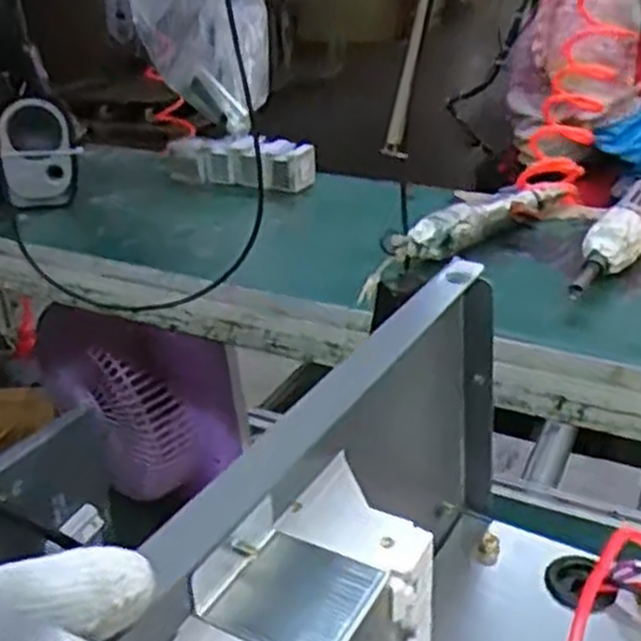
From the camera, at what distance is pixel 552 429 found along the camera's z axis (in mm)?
1187

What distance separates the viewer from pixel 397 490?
368 millimetres

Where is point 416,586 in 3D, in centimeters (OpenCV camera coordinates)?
(2.6, 7.3, 22.8)

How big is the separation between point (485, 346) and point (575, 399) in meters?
0.272

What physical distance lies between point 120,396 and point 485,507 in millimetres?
582

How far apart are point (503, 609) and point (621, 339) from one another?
301 mm

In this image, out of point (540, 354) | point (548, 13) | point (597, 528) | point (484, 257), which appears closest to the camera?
point (540, 354)

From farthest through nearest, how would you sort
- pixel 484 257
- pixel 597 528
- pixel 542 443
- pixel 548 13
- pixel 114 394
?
pixel 548 13, pixel 542 443, pixel 597 528, pixel 114 394, pixel 484 257

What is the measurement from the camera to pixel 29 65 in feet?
3.276

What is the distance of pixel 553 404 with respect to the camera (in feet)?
1.950

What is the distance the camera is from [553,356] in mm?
562

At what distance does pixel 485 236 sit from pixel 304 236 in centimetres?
26.5

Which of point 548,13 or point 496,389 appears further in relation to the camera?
point 548,13

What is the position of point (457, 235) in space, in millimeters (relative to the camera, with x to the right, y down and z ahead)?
(117, -73, 692)

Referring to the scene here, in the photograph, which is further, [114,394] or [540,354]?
[114,394]

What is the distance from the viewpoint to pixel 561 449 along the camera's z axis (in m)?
1.182

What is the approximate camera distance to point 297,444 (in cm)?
22.2

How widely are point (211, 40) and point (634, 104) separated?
1008 millimetres

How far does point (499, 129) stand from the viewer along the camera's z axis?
6.234 feet

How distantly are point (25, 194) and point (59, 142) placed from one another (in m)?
0.066

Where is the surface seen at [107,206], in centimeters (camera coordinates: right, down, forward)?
(-23.7, -12.7, 90.9)

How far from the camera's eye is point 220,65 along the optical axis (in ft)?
3.039

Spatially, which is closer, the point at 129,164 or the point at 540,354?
the point at 540,354
